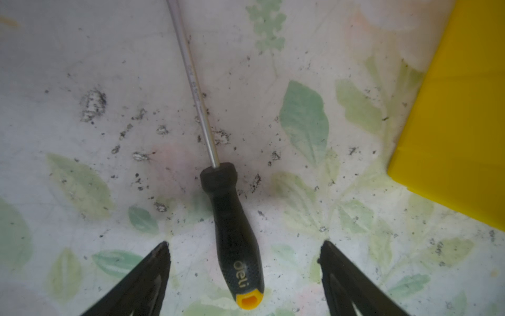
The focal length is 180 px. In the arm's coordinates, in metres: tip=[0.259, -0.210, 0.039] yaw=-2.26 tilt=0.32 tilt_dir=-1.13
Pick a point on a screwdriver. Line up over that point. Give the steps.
Screwdriver: pixel (239, 258)
Going straight down, the gripper lands at: (243, 239)
Error right in the image ≈ -0.003 m
Error up in the image ≈ -0.010 m
Image right, in the arm's axes = (cos(yaw), sin(yaw)) = (cos(-2.26), sin(-2.26)) = (-0.636, -0.772)
Image up, in the arm's axes = (-sin(yaw), cos(yaw)) = (0.772, -0.636)
Move = error right * image right + error up * image up = -0.003 * (-0.636, -0.772) + (-0.010) * (0.772, -0.636) = (-0.006, 0.009) m
New position = tip + move = (0.259, -0.210) + (-0.006, 0.009) = (0.253, -0.201) m
Length of the move = sqrt((-0.006)^2 + 0.009^2) = 0.011 m
Lined up before moving (within 0.02 m)? 0.011 < 0.02, so yes
